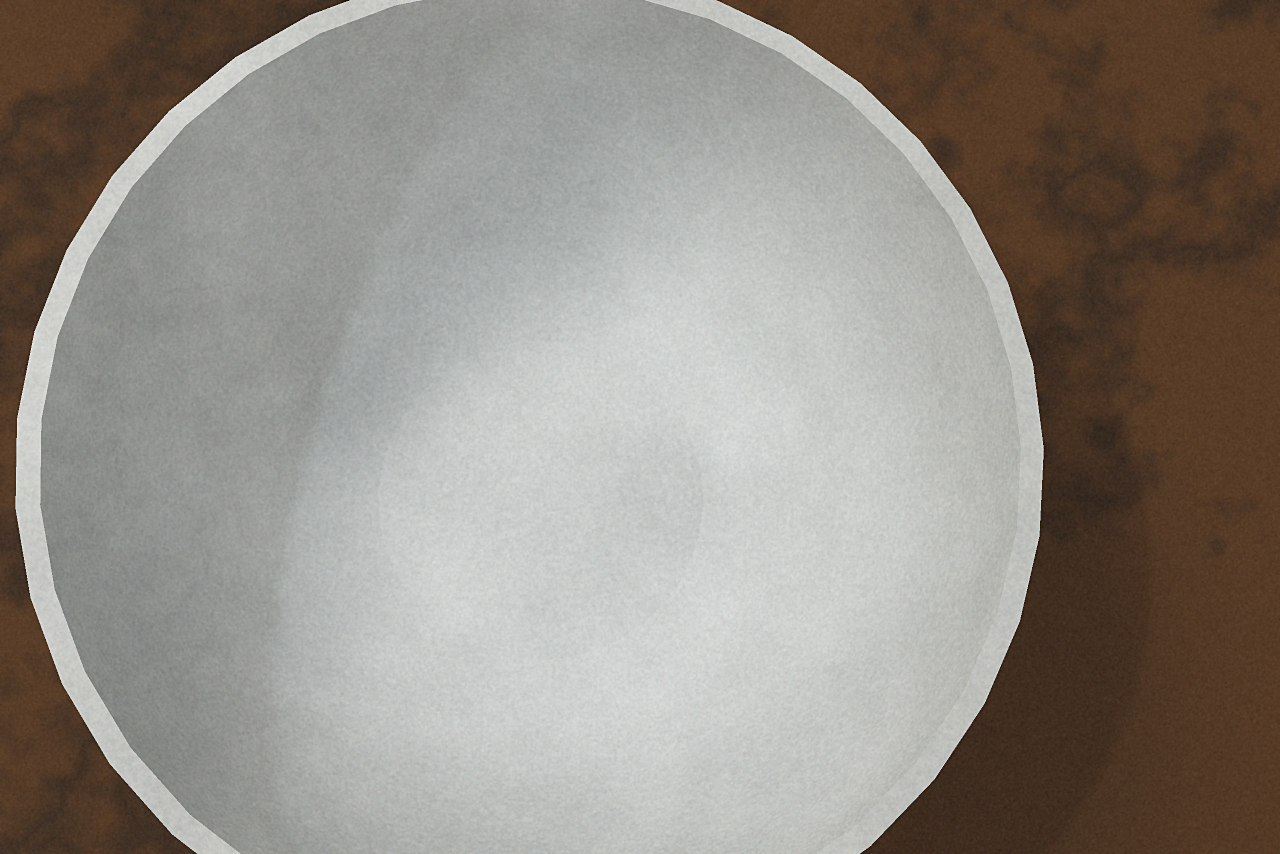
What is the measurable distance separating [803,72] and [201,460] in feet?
0.337

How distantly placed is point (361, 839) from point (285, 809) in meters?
0.011

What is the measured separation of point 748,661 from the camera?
0.232 meters

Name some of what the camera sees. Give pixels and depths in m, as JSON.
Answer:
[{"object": "bowl", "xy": [529, 444], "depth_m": 0.243}]

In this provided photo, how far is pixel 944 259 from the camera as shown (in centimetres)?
21.1

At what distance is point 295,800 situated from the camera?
0.675 feet

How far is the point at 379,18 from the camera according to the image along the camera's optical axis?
0.684ft

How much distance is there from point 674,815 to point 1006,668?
6.3 cm

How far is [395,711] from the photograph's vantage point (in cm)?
22.8

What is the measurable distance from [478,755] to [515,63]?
0.102 meters

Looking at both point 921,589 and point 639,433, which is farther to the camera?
point 639,433

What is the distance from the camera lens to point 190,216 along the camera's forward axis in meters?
0.214

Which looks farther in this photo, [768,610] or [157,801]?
[768,610]

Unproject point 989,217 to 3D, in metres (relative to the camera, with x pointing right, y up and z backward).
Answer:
(0.059, 0.036, -0.260)

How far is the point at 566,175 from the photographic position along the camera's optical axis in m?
0.239

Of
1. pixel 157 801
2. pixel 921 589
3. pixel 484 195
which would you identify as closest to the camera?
pixel 157 801

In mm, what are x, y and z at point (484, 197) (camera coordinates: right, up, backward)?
(-24, 36, -240)

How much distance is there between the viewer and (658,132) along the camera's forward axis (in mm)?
232
